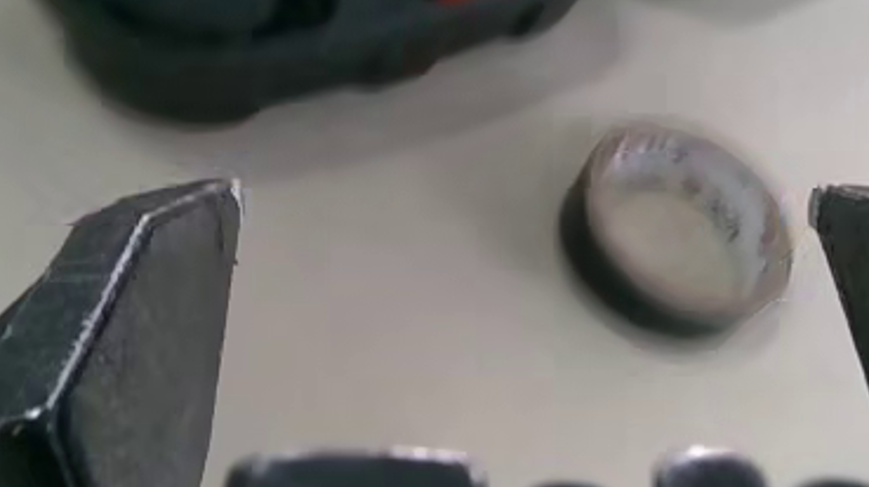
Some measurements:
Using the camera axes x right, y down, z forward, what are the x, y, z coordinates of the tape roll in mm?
[46, 10, 204]

